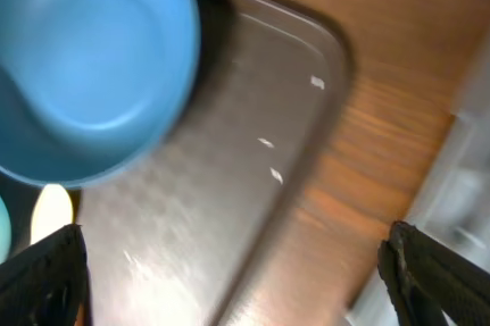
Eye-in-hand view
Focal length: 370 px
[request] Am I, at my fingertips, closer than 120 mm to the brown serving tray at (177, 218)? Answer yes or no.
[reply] no
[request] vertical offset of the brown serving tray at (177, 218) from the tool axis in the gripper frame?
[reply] 118 mm down
